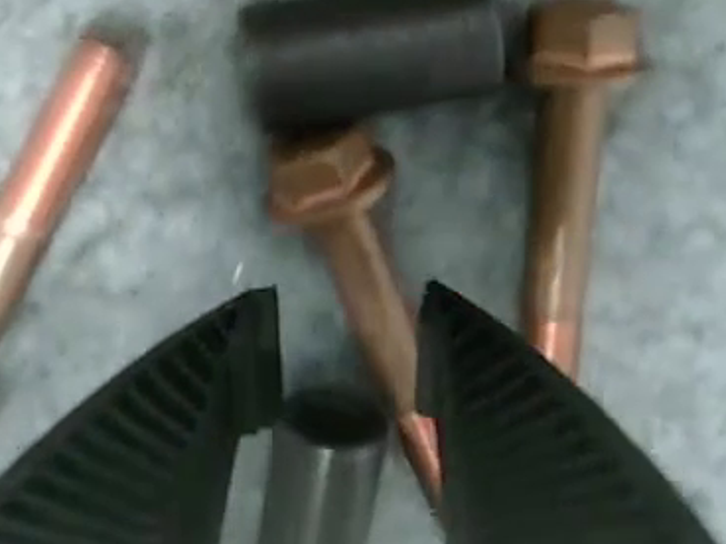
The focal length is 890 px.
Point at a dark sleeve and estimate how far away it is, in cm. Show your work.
Position in the image: (320, 491)
Edges: (264, 497), (374, 514)
Size in the image = √((374 − 264)² + (514 − 497)²) = 111 px
Actual size ≈ 1.7 cm
Depth = focal length × actual size / size in the image = 890 × 1.7 / 111 = 13.6 cm
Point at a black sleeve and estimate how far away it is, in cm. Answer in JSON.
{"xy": [375, 48], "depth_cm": 11.4}
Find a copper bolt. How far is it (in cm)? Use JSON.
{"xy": [365, 265], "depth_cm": 12.6}
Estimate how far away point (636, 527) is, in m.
0.077
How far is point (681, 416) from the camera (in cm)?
14.9
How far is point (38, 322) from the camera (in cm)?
14.3
